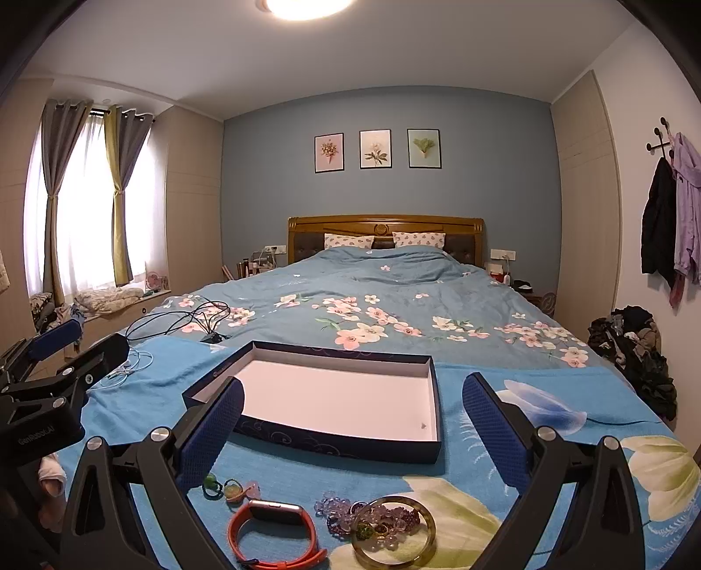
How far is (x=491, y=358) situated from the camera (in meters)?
0.585

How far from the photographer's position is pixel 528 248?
6.763ft

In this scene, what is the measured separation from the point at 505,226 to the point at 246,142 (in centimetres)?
281.2

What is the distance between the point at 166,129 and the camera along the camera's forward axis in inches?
68.57

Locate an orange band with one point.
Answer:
(274, 537)

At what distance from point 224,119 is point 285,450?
3.490 m

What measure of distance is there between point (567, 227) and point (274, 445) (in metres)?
2.701

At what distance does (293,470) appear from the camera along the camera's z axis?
8.46 inches

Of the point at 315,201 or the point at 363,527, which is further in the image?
the point at 315,201

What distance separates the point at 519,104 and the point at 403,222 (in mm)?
1789

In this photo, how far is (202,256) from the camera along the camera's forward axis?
8.344 ft

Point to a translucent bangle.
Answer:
[394,530]

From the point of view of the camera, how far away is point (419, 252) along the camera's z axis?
1.974 meters

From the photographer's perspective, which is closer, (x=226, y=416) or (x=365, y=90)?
(x=226, y=416)

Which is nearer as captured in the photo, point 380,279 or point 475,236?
point 380,279

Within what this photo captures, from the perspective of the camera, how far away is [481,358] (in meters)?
0.583

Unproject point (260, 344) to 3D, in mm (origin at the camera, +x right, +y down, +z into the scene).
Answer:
(-156, 69, 438)

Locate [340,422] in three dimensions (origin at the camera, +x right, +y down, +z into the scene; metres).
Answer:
(-0.013, 0.136, 0.289)

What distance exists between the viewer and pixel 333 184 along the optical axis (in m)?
2.361
